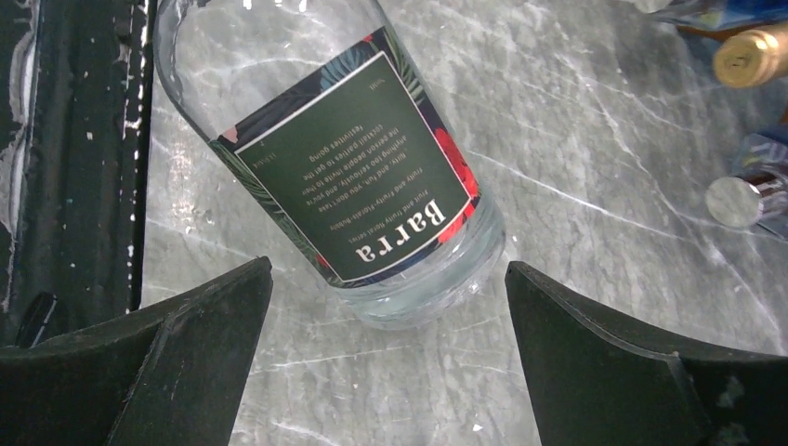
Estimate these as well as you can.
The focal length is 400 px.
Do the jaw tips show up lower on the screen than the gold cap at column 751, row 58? yes
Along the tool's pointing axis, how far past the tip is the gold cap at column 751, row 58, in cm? 11.5
